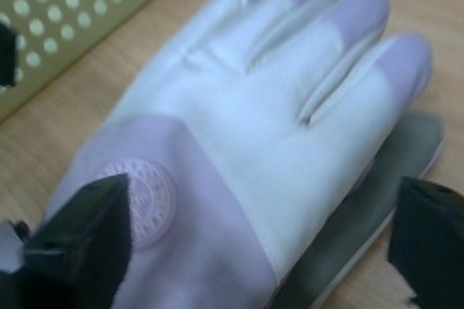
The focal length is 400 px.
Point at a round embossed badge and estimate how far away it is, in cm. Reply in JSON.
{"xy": [152, 193], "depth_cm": 12.1}
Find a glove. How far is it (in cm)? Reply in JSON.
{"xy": [244, 130], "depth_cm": 13.0}
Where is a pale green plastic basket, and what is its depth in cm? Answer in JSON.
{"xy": [61, 2], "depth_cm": 26.0}
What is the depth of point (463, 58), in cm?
20.8
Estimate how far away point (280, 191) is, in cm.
12.0
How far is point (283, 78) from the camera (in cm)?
13.5
